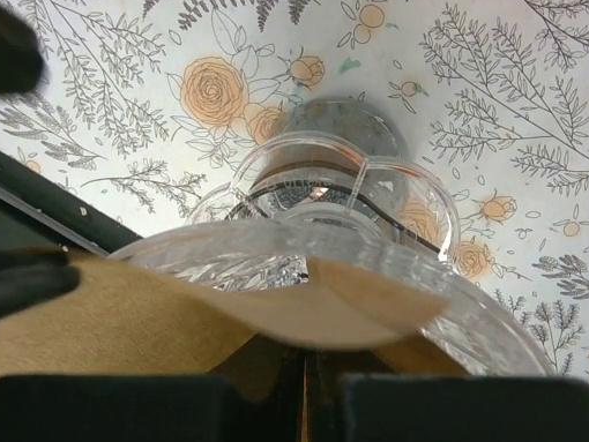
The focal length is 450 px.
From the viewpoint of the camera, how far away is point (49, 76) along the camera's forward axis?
0.923 ft

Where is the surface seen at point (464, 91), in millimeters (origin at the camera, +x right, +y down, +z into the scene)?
(94, -71, 249)

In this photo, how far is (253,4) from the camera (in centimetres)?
24.9

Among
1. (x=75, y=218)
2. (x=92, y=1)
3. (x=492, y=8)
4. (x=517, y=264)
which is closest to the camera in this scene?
(x=492, y=8)

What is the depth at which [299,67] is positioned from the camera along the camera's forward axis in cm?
25.8

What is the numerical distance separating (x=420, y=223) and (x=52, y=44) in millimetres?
245

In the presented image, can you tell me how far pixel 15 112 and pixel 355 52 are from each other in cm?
21.6

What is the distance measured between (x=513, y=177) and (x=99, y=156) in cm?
25.7

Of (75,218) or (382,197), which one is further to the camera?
(75,218)

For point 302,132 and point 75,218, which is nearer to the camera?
point 302,132

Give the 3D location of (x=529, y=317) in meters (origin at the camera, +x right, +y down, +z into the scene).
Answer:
(0.159, 0.065, 0.296)

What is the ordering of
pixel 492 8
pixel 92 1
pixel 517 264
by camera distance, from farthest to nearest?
pixel 517 264 > pixel 92 1 > pixel 492 8

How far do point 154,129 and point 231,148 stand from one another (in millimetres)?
50

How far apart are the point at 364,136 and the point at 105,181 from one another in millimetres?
172

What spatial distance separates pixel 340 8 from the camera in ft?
0.80

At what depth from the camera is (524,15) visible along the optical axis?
0.758 ft

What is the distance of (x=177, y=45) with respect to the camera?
263 millimetres

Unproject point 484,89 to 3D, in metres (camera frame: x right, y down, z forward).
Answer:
(0.104, -0.072, 0.247)

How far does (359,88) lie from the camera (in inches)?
10.12

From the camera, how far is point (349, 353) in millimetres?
88

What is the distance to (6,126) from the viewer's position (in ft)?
0.98

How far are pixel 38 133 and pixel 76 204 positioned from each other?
0.170ft

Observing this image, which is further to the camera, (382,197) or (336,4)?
(382,197)
